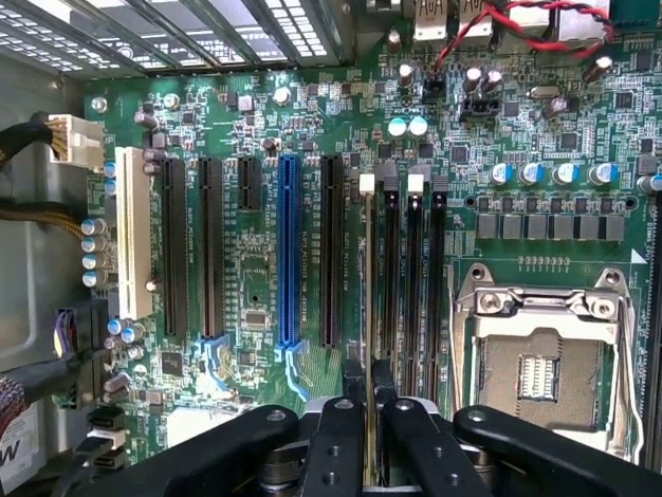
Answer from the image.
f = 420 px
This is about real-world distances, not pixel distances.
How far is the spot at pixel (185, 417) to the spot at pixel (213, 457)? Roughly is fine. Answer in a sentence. The segment joining the spot at pixel (185, 417) and the spot at pixel (213, 457) has a length of 15 centimeters.
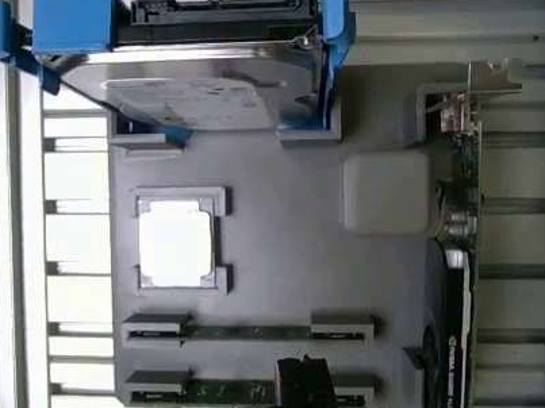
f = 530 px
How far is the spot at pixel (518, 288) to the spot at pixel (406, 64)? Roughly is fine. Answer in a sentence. The segment joining the spot at pixel (518, 288) and the spot at pixel (406, 64) has a length of 15 centimeters.
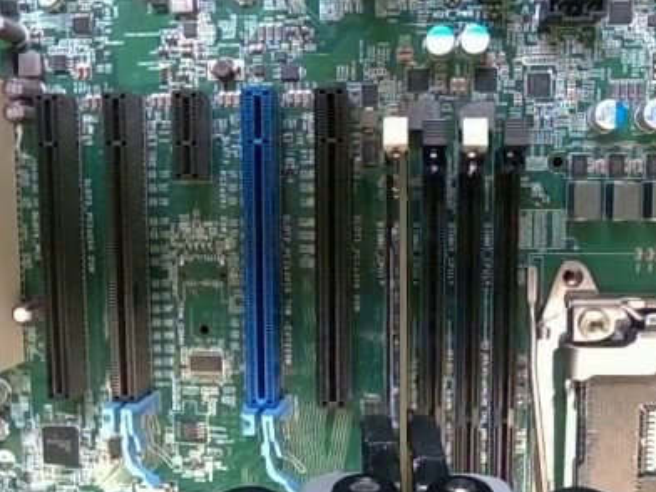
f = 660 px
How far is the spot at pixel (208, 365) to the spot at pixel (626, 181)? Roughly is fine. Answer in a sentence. The segment joining the spot at pixel (208, 365) and the spot at pixel (626, 181) has a length of 13 centimeters.
